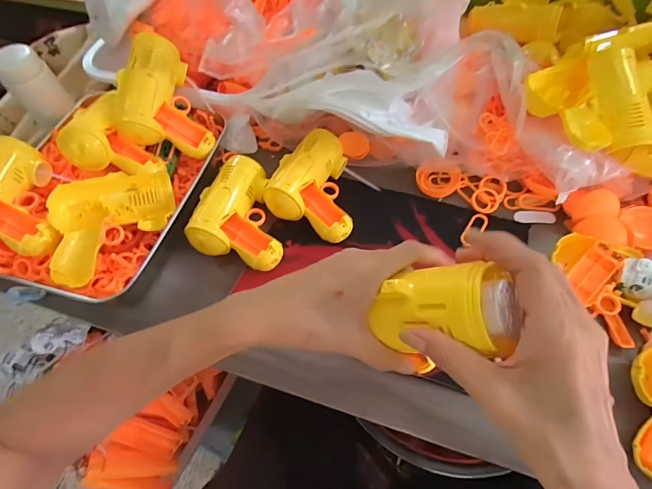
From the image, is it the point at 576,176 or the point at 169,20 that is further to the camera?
the point at 169,20

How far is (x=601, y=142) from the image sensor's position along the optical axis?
393 millimetres

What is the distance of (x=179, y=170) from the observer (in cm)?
51.2

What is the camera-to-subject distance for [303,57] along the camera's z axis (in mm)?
487

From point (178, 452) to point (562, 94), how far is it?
0.713 metres

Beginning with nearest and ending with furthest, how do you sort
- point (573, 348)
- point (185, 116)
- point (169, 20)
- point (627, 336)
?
point (573, 348)
point (627, 336)
point (185, 116)
point (169, 20)

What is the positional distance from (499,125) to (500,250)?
33.5 cm

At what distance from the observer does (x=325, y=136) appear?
488mm

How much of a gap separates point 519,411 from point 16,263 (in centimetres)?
52.5

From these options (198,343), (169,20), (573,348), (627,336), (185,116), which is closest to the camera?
(573,348)

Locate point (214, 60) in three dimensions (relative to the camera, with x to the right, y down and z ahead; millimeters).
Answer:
(-144, -239, 478)

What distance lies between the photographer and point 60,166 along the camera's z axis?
1.609 ft

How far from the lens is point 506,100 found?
1.470ft

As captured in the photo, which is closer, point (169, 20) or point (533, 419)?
point (533, 419)

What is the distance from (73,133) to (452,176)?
475mm

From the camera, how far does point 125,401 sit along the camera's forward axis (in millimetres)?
259

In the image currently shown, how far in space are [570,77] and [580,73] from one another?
1.1 centimetres

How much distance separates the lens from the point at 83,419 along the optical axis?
10.07 inches

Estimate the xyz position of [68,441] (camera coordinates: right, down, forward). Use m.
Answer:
(-0.175, 0.134, 0.252)

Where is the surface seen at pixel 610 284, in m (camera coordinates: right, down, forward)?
(0.308, 0.043, 0.396)

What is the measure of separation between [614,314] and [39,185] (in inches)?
27.05

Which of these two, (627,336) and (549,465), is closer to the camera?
(549,465)

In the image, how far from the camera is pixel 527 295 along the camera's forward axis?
192mm
